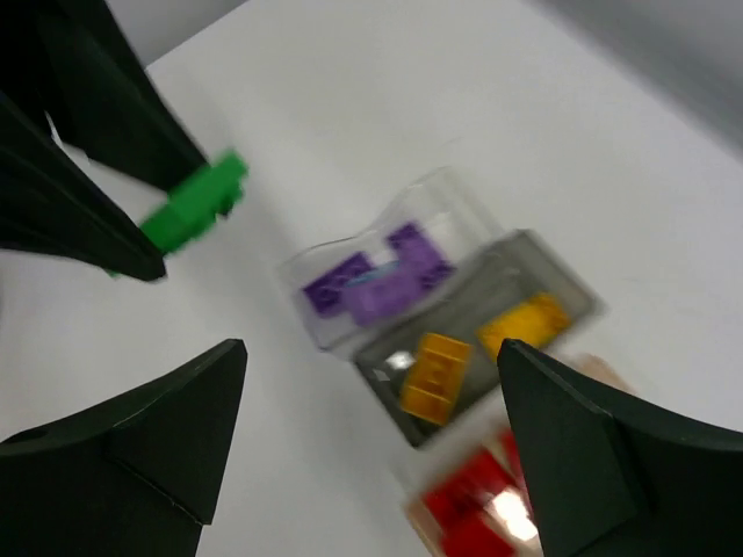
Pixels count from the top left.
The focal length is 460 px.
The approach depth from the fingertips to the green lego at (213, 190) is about 0.033 m.
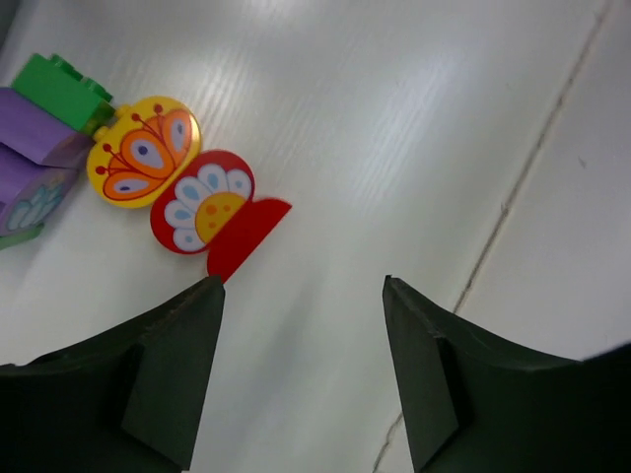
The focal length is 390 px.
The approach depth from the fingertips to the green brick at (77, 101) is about 0.077 m.
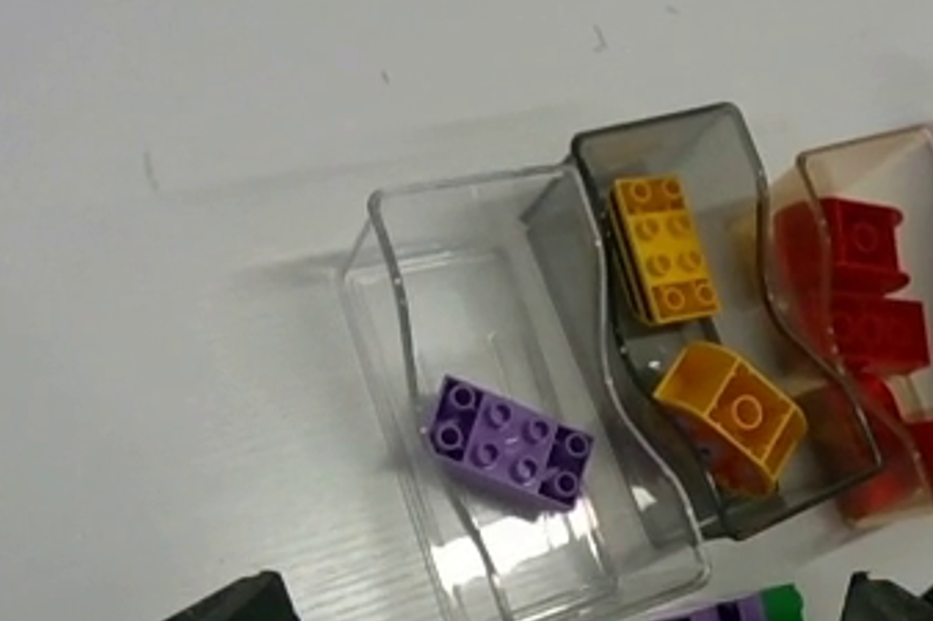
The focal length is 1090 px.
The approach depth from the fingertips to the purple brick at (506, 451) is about 0.184 m.
